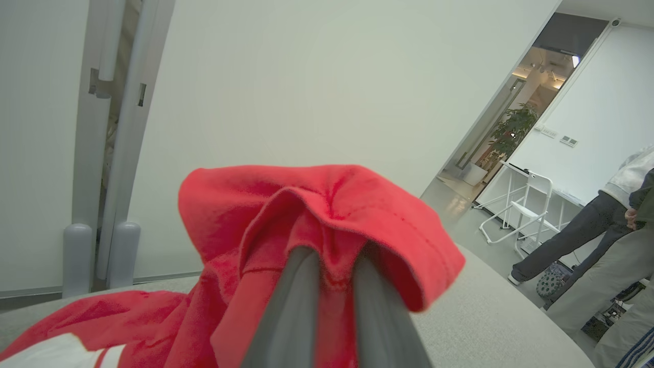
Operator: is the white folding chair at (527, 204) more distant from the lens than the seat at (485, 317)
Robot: yes
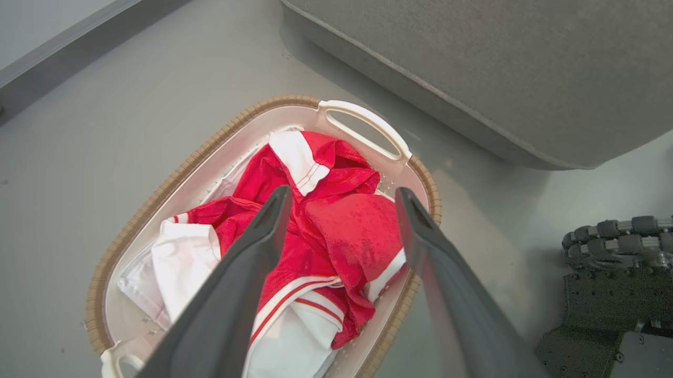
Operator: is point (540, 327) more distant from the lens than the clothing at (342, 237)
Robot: yes
